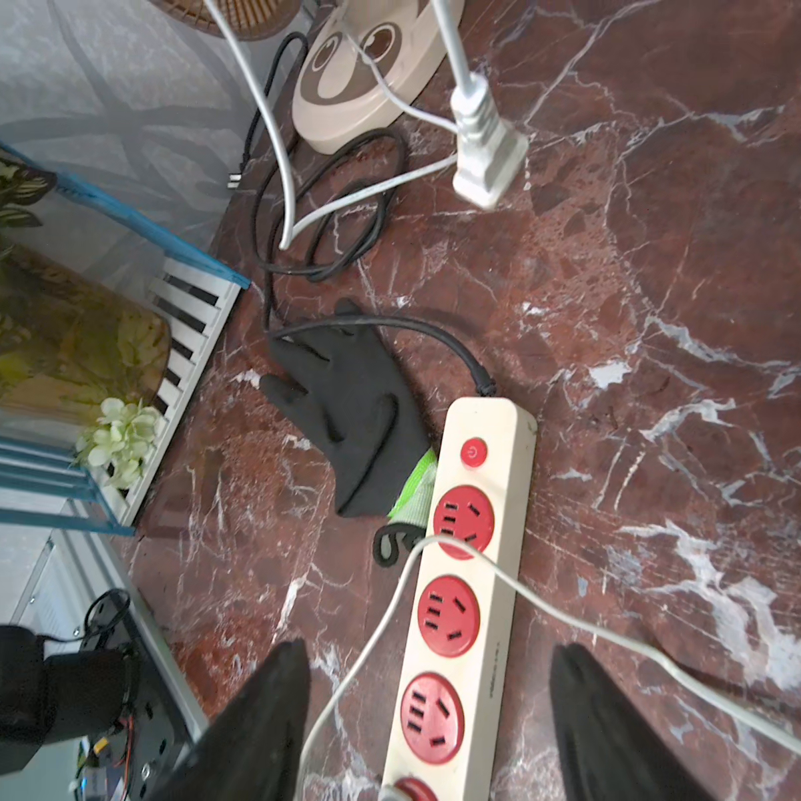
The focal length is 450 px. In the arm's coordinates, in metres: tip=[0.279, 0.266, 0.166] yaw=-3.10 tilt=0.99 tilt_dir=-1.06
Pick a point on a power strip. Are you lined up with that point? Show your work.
Power strip: pixel (438, 765)
Where the gripper would land if lowered vertically: (602, 628)
Offset right in the image ≈ -0.083 m
Offset up in the image ≈ -0.060 m
Image right, in the arm's axes = (cos(yaw), sin(yaw)) = (cos(-3.10), sin(-3.10)) = (-0.999, -0.042)
Image up, in the arm's axes = (-sin(yaw), cos(yaw)) = (0.042, -0.999)
Move = offset right × image right + offset up × image up = -0.083 × (-0.999, -0.042) + (-0.060) × (0.042, -0.999) = (0.080, 0.063) m
Goal = tip + move = (0.279, 0.266) + (0.080, 0.063) = (0.359, 0.329) m
Length of the move = √(0.080² + 0.063²) = 0.102 m
Lined up (within 0.02 m)? 0.102 ≥ 0.02, so no
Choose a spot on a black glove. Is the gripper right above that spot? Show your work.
Black glove: pixel (349, 404)
Where the gripper would land if lowered vertically: (602, 628)
Offset right in the image ≈ -0.169 m
Offset up in the image ≈ 0.136 m
Image right, in the arm's axes = (cos(yaw), sin(yaw)) = (cos(-3.10), sin(-3.10)) = (-0.999, -0.042)
Image up, in the arm's axes = (-sin(yaw), cos(yaw)) = (0.042, -0.999)
Move = offset right × image right + offset up × image up = -0.169 × (-0.999, -0.042) + 0.136 × (0.042, -0.999) = (0.175, -0.129) m
Goal = tip + move = (0.279, 0.266) + (0.175, -0.129) = (0.454, 0.137) m
Length of the move = √(0.175² + (-0.129)²) = 0.217 m
Lined up (within 0.02 m)? 0.217 ≥ 0.02, so no
